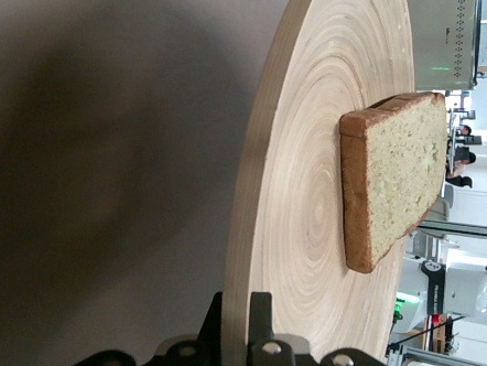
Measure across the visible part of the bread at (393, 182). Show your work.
True span ~ 10.7 cm
Edges: (391, 98), (396, 241)
Span in pixels = sqrt((396 - 391)**2 + (241 - 98)**2) = 143 px
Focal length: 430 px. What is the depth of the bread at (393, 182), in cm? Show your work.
Distance = focal length * true span / span in pixels = 430 * 10.7 / 143 = 32.2 cm
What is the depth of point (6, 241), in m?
0.16
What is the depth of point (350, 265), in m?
0.30
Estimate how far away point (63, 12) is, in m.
0.18
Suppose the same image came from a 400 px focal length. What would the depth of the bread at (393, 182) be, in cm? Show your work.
Distance = focal length * true span / span in pixels = 400 * 10.7 / 143 = 29.9 cm
